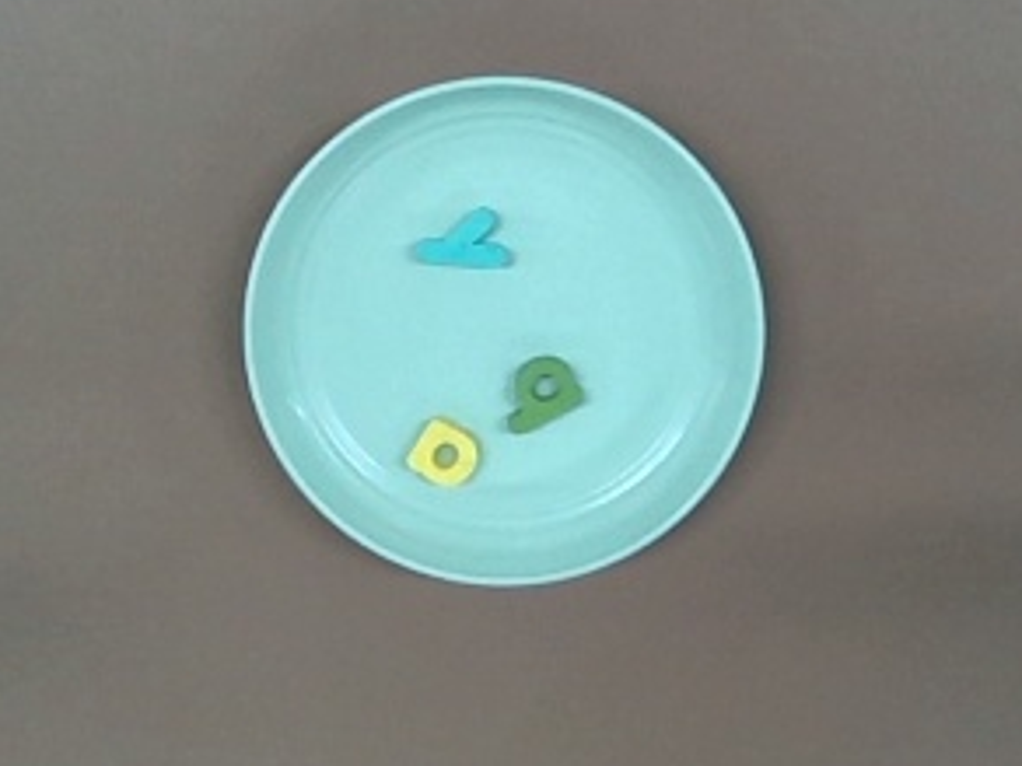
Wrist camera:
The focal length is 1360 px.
I'd like to know the width of the blue plate at (x=502, y=334). Measure in centimetres. Roughly is fine.
20
Please tell me the depth of the blue plate at (x=502, y=334) as seen from the camera. Measure in centimetres. Roughly is fine.
54
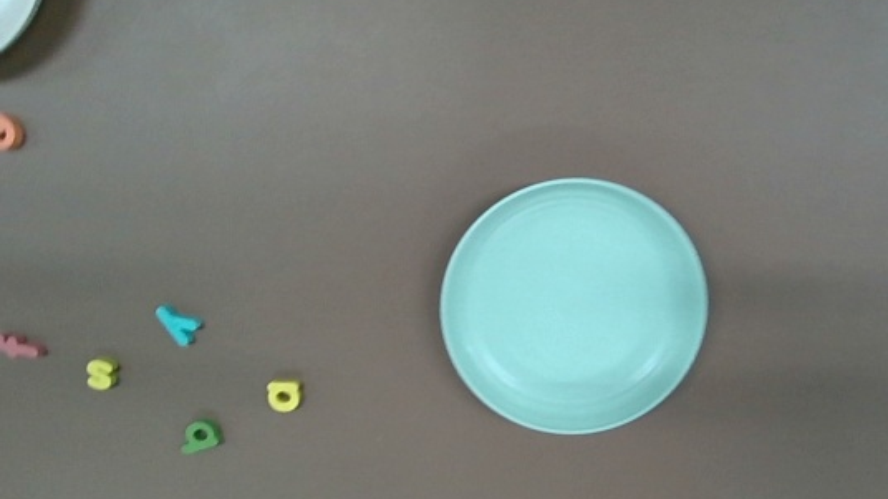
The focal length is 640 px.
Please tell me the depth of the blue plate at (x=575, y=284) as seen from the camera. Measure in centimetres. Roughly is fine.
50
